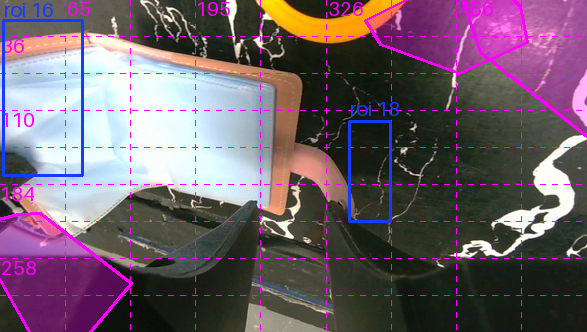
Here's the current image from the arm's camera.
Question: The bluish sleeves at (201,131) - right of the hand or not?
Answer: Nope

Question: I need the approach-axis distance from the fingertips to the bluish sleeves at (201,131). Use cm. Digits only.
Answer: 3.2

